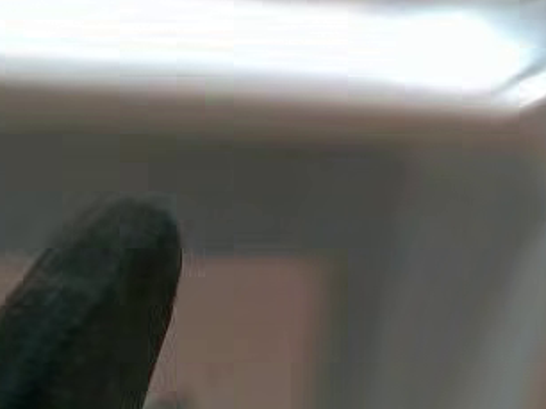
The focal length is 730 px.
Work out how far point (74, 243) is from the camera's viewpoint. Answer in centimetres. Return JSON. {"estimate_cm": 8.6}
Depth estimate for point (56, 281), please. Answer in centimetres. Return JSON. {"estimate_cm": 7.6}
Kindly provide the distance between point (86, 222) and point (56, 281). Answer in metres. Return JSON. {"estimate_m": 0.019}
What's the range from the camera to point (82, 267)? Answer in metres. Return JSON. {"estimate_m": 0.079}
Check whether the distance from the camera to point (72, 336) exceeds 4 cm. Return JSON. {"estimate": true}
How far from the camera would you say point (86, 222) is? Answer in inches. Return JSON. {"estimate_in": 3.7}
